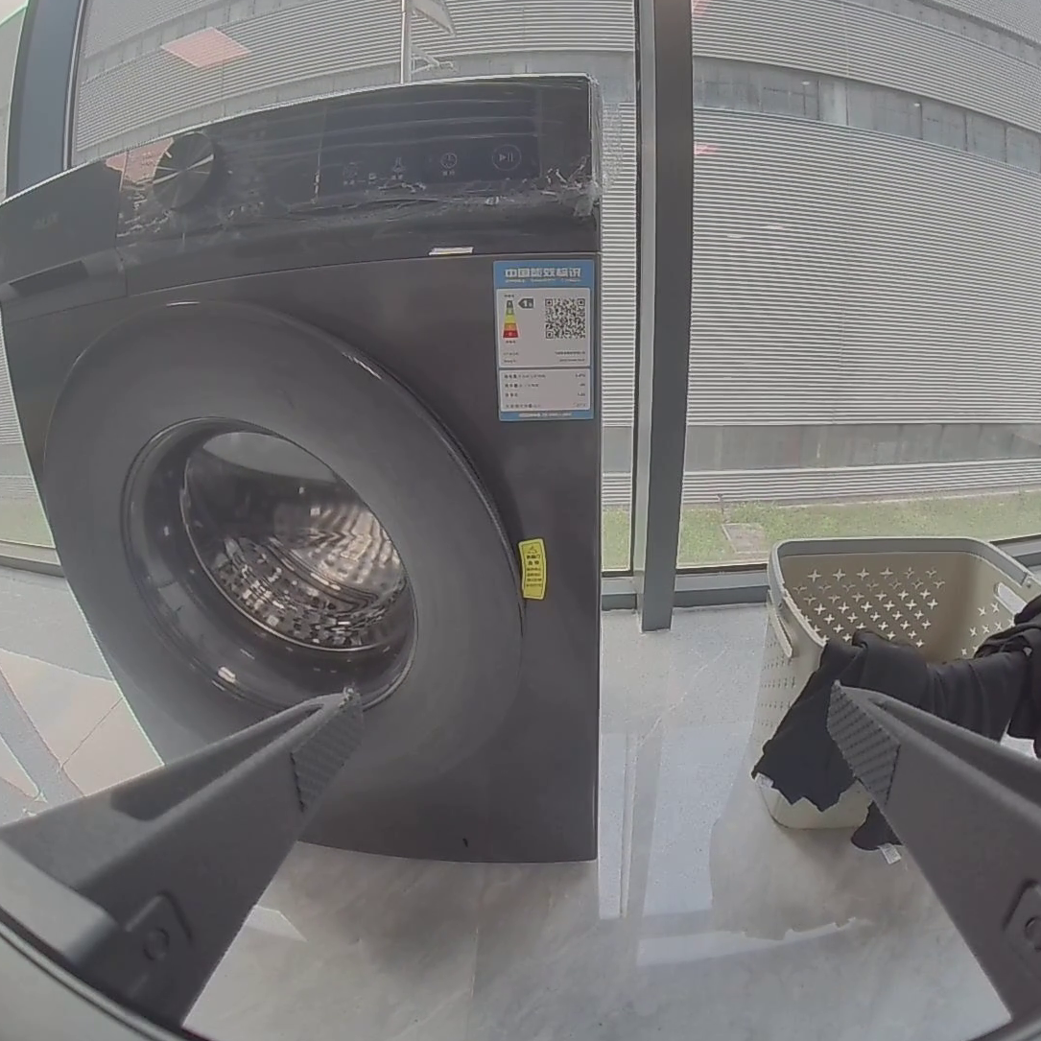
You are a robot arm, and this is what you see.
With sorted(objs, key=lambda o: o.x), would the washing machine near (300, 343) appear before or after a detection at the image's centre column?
Before

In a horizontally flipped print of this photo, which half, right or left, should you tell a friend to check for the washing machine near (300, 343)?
Right

